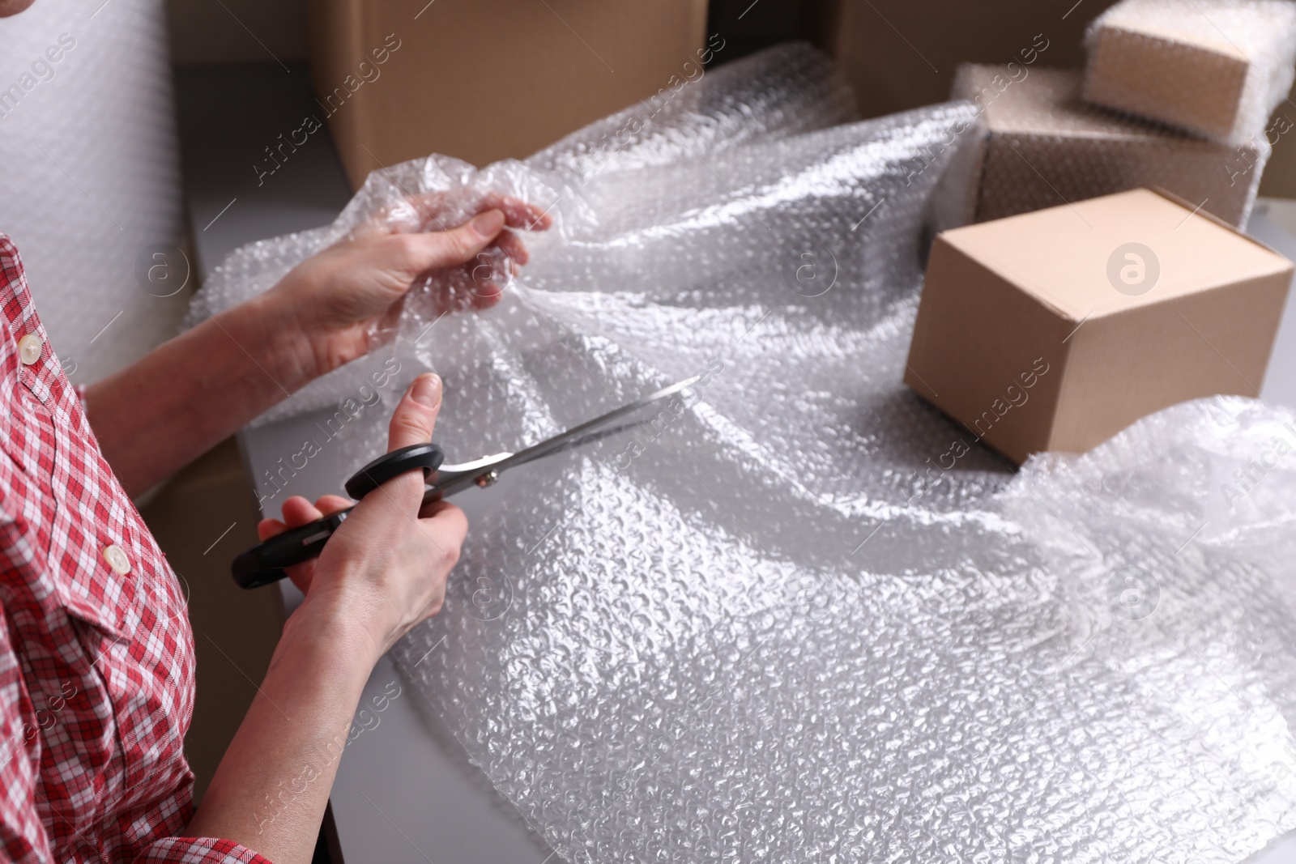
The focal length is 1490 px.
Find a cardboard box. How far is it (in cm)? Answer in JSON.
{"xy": [1085, 151], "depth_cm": 80.2}
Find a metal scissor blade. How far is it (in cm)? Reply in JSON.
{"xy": [543, 447], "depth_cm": 66.5}
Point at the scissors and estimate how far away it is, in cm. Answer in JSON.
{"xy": [436, 487], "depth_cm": 63.3}
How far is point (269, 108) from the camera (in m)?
1.01
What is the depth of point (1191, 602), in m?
0.63
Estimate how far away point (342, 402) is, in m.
0.73
